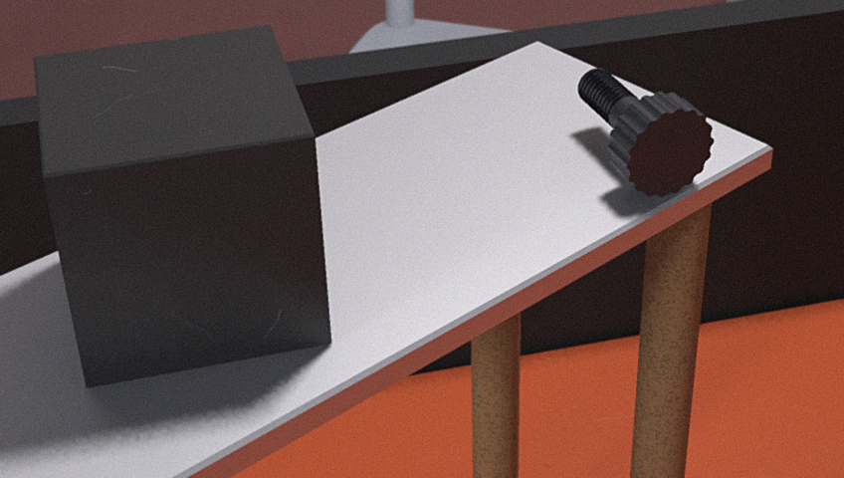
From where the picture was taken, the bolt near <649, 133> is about 34.0cm away.
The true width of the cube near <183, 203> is 5.1cm.
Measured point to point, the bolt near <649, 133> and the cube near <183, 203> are 11.9cm apart.
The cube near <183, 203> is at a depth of 27.9cm.
